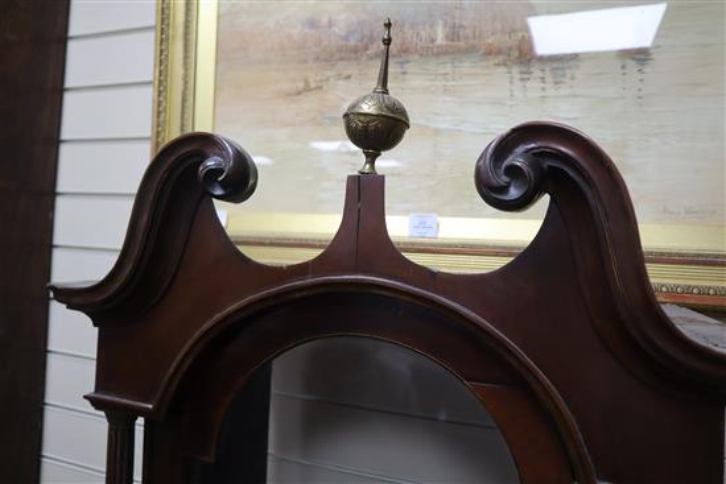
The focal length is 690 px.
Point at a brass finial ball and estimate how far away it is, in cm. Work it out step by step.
Position in the image: (376, 116)
Edges: (368, 173), (390, 19)
Span in the image = √((390 - 368)² + (173 - 19)²) = 156 px
Real span ≈ 14.0 cm
Distance = focal length · real span / span in the image = 690 · 14.0 / 156 = 61.9 cm
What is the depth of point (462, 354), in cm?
60.7
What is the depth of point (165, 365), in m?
0.687
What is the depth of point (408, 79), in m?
0.905
